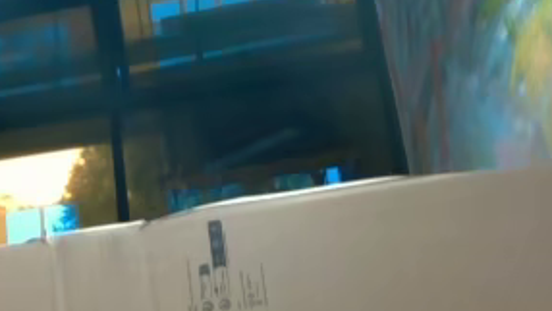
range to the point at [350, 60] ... 296 cm
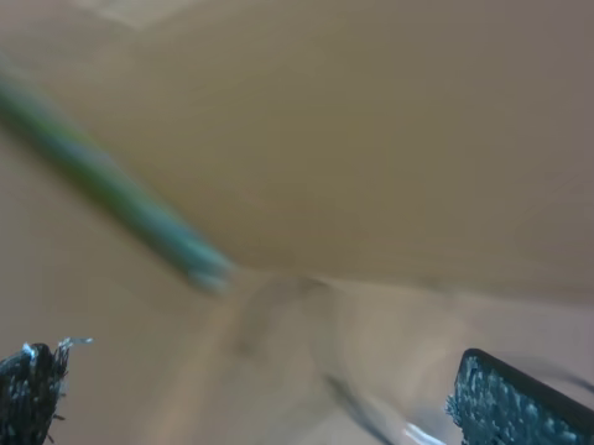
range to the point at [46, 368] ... 8 cm
